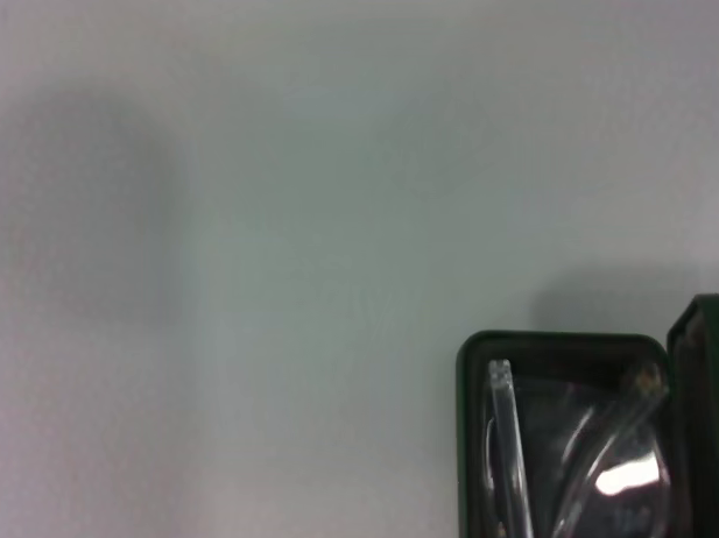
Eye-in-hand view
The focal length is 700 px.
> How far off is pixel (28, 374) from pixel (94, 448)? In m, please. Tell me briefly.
approx 0.034 m
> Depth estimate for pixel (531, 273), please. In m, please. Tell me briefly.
Depth: 0.254 m.
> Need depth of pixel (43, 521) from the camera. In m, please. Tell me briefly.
About 0.228 m.
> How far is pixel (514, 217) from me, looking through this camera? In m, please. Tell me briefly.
Around 0.259 m.
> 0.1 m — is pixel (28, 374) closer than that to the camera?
No.
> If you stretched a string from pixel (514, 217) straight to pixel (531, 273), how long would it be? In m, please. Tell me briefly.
Approximately 0.022 m.
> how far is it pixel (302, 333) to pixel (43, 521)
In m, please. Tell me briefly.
Straight line: 0.101 m.
